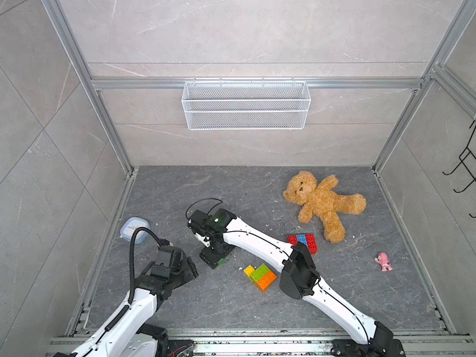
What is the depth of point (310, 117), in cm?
106.0
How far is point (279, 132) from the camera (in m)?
1.116
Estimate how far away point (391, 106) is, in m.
1.026
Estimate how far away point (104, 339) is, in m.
0.460
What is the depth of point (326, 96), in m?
0.995
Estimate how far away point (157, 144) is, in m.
1.165
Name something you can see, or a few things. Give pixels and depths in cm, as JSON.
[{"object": "white wire mesh basket", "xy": [281, 108], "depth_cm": 90.0}, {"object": "pink small toy", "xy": [381, 258], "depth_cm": 91.9}]
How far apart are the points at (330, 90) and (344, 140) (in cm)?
26.1
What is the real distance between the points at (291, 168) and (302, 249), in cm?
65.1
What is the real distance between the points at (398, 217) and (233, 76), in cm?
89.4
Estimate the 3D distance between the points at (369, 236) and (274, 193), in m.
0.409
